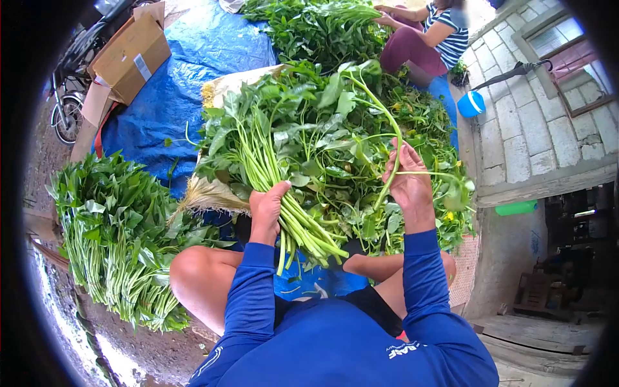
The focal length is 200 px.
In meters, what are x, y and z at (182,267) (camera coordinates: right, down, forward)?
(-0.262, 0.123, 0.271)

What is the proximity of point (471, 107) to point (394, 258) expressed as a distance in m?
1.601

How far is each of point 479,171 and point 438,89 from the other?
2.332ft

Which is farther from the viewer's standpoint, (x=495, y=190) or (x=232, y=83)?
(x=495, y=190)

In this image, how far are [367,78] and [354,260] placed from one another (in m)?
0.939

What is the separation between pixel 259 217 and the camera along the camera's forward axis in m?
0.385

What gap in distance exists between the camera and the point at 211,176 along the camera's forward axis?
566mm

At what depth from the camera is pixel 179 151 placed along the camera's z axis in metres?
0.678

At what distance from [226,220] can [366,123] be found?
0.770m

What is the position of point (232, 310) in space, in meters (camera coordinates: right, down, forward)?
(-0.182, 0.211, 0.305)

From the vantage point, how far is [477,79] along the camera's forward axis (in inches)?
50.55

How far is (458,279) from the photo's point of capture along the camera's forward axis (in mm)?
1015

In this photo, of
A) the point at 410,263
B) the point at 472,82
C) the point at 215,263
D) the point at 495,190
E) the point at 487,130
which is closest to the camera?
the point at 215,263

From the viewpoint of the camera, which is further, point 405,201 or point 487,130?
point 487,130

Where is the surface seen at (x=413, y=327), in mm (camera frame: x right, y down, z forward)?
(172, 256, 310)

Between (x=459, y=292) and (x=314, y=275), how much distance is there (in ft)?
3.348

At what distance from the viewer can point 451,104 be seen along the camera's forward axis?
1180 mm

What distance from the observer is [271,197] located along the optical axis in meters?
0.412

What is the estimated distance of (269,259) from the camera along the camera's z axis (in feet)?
1.232

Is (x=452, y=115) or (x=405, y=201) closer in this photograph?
(x=405, y=201)

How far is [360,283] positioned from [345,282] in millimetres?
70

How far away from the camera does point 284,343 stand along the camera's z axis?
253 mm

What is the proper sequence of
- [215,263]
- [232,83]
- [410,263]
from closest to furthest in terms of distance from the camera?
[215,263] → [410,263] → [232,83]
